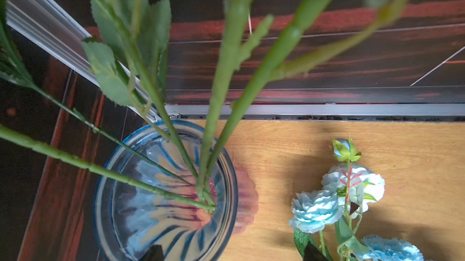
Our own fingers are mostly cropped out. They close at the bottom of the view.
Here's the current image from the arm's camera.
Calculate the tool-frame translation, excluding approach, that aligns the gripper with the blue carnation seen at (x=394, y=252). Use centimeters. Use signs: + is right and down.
[20.8, 12.2]

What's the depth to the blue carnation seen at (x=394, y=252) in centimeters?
22.7

